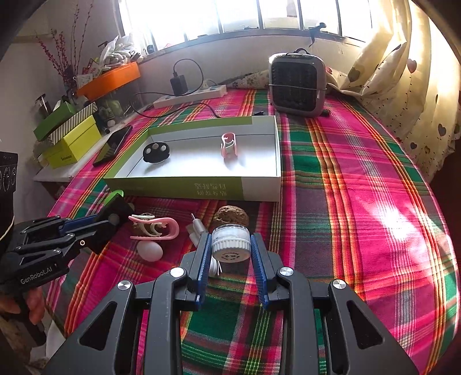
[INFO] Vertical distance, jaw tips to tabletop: 0.029 meters
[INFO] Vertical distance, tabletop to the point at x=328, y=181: 0.000 meters
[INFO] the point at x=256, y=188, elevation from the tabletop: 0.021 meters
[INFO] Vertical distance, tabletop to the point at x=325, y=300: 0.063 meters
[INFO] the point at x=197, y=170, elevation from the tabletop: 0.000 meters
